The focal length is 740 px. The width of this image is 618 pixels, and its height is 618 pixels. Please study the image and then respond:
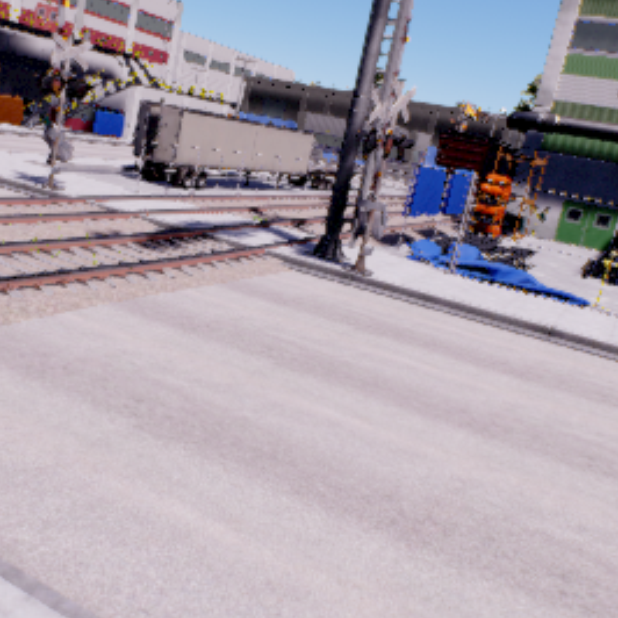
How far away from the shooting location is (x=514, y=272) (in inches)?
964

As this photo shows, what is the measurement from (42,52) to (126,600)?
66.8 meters

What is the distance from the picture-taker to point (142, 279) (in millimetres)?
15022

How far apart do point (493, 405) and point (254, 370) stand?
389 cm

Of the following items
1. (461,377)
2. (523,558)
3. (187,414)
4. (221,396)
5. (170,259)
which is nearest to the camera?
(523,558)

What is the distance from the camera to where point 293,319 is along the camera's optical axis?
49.0 feet

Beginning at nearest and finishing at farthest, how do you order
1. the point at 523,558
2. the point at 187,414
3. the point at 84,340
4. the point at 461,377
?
1. the point at 523,558
2. the point at 187,414
3. the point at 84,340
4. the point at 461,377

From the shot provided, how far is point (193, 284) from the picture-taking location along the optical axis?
15.9 metres

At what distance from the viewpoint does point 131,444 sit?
7967mm

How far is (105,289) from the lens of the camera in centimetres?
1375

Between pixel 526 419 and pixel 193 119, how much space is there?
28036 millimetres

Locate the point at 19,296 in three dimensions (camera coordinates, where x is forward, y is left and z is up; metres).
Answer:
(11.94, 4.88, 0.22)

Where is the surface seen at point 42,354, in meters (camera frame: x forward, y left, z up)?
(9.96, 3.72, -0.62)

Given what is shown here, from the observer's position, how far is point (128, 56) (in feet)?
227

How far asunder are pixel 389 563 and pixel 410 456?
103 inches

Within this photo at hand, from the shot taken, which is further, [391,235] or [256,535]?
[391,235]

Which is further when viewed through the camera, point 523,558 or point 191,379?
point 191,379

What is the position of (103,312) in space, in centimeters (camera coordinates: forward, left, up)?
(1252, 360, -5)

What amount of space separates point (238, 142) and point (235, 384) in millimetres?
31760

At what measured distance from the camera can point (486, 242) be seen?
118ft

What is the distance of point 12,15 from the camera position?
58.7 m

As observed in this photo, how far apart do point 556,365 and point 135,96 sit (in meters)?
56.2

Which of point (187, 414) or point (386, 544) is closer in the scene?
point (386, 544)
